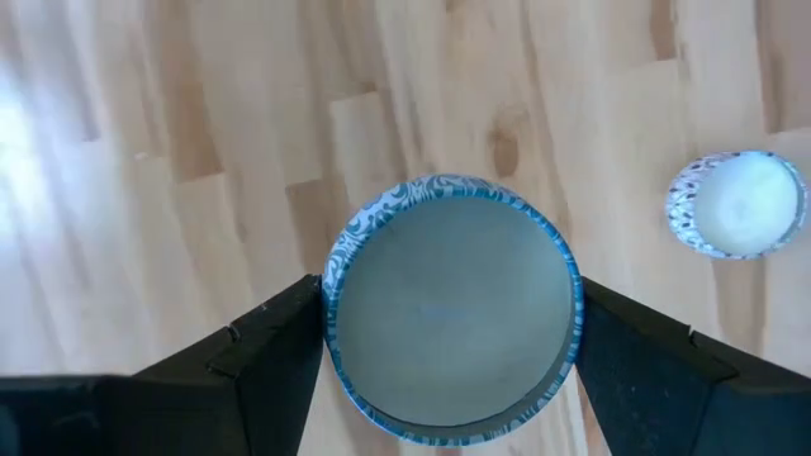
### How far away is the round tealight cup @ <444, 304> from the hand's fingertips? (Unit: inches)
About 0.4 inches

